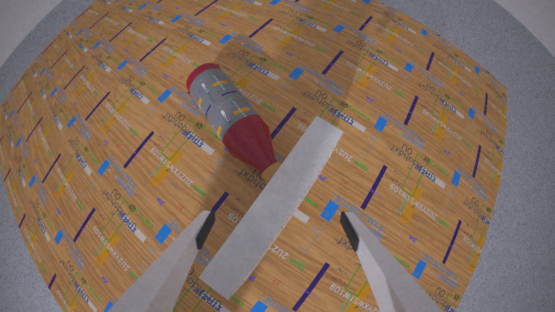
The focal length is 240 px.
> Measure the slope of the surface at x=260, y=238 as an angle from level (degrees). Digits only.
0
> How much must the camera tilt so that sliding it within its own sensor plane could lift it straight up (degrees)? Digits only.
69
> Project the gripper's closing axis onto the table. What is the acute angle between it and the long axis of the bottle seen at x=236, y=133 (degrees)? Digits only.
53
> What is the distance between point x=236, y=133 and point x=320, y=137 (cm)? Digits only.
12
